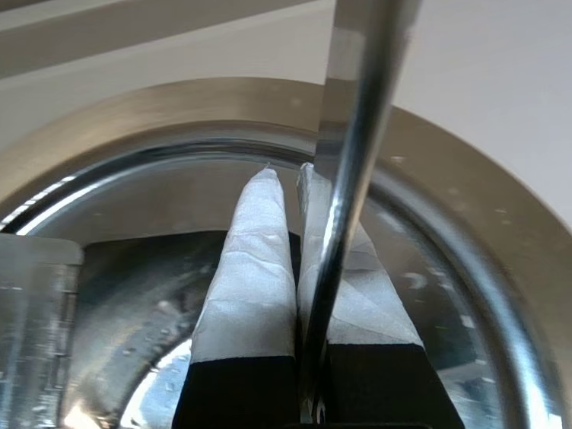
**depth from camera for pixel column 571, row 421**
It's 160 mm away.

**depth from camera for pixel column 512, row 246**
It's 194 mm away.

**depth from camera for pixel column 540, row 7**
It's 272 mm away.

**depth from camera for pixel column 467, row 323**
It's 179 mm away.

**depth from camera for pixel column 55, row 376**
It's 167 mm away.

